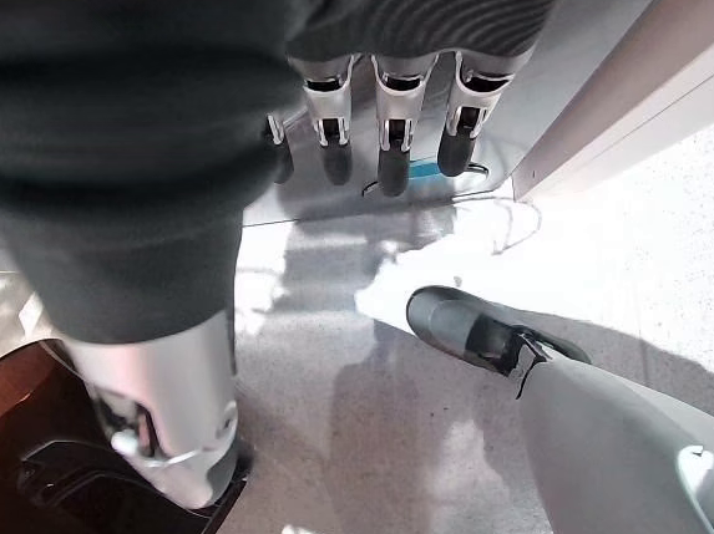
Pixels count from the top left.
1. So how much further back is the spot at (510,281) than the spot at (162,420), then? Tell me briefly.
About 17.5 inches.
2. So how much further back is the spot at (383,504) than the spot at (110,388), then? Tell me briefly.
About 17.5 inches.
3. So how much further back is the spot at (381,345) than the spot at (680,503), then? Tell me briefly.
About 16.8 inches.
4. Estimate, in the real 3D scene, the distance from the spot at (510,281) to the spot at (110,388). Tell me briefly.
I'd say 20.2 inches.
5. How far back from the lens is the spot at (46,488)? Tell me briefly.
Somewhere near 18.7 inches.
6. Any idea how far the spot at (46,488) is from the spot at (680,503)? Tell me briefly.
They're about 25.3 inches apart.
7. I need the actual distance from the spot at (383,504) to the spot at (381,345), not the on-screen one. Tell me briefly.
Looks like 8.3 inches.
